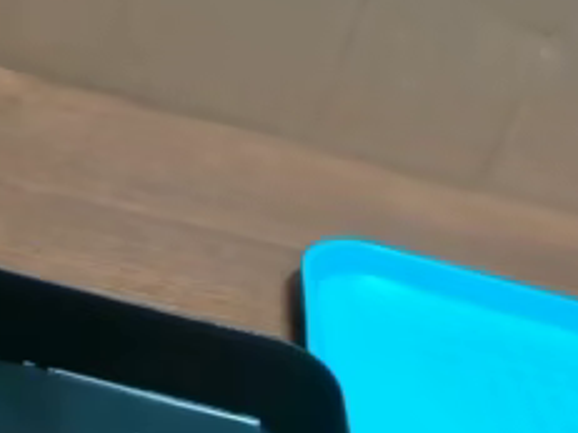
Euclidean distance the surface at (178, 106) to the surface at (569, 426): 35 cm
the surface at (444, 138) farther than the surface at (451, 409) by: 25 cm
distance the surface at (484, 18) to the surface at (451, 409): 32 cm
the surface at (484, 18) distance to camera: 62 cm
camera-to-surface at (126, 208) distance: 47 cm
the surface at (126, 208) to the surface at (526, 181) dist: 36 cm
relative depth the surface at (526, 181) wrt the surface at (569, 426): 26 cm
